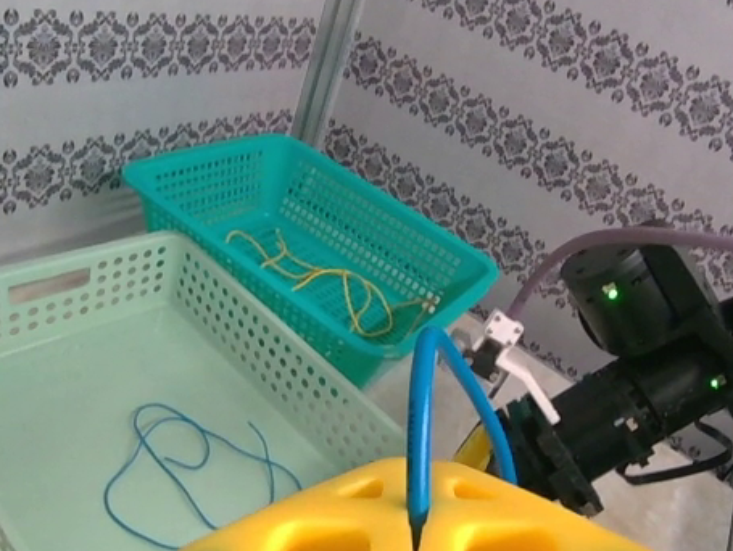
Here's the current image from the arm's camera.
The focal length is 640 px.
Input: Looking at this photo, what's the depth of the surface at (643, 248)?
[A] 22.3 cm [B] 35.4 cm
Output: [B]
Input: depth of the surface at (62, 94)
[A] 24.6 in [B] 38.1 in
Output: [A]
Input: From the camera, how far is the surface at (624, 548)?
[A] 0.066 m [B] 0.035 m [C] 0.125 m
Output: [A]
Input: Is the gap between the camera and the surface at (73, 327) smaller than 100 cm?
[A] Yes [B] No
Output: [A]
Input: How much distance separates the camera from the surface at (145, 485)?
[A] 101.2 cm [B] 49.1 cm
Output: [B]
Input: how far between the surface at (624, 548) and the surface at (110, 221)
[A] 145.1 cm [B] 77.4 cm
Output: [B]
